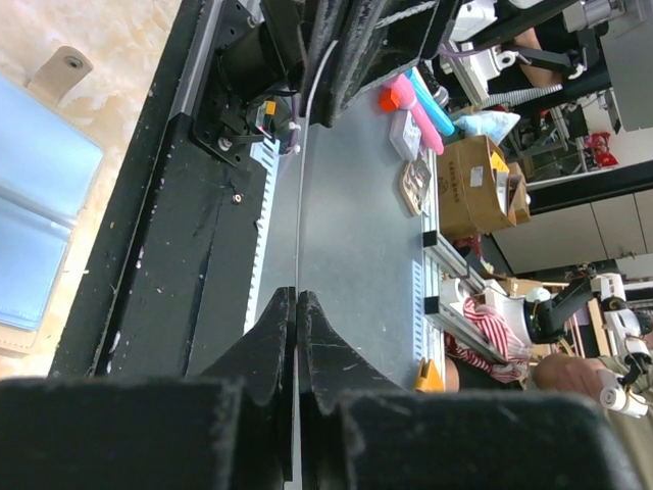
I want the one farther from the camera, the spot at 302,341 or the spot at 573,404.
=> The spot at 302,341 lies farther out.
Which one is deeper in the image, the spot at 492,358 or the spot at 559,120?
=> The spot at 559,120 is the farther one.
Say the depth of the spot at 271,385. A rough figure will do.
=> The camera is 0.07 m from the spot at 271,385.
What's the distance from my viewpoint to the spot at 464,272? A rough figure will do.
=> Its depth is about 0.87 m.
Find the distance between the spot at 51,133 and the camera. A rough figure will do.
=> Looks like 0.27 m.
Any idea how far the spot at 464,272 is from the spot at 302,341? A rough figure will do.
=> About 0.82 m apart.
